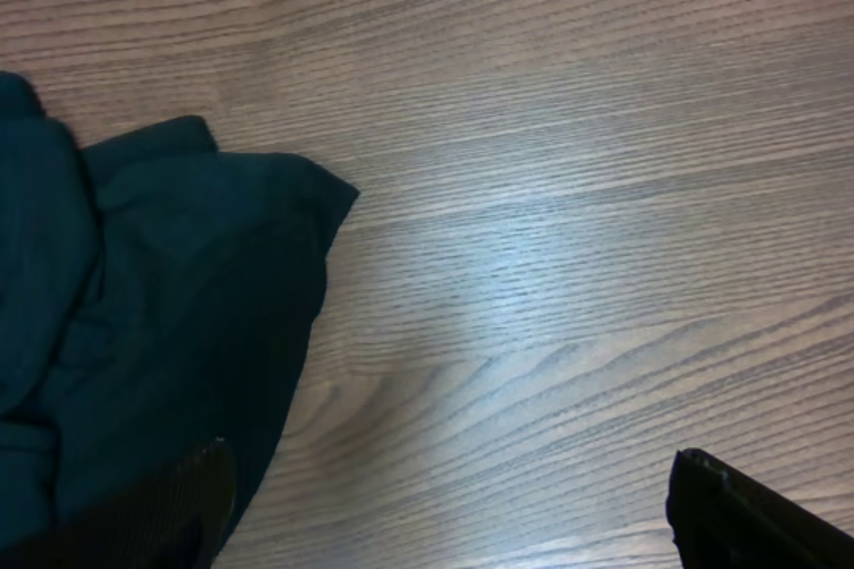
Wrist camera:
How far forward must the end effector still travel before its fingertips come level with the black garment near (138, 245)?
194 mm
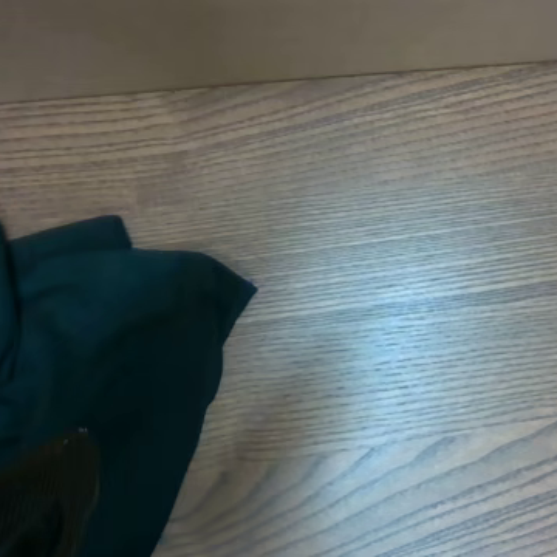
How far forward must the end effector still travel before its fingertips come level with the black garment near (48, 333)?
186 mm
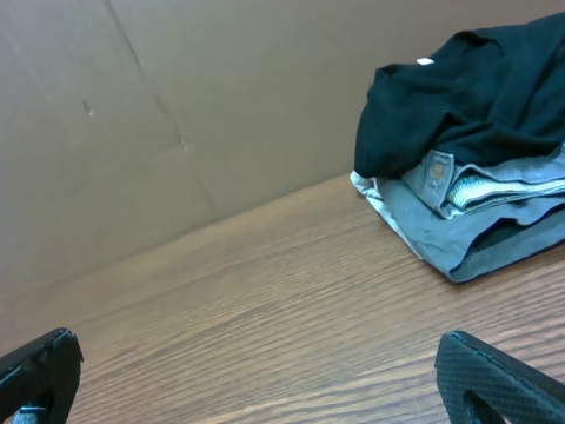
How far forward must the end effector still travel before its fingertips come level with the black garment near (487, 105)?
303 mm
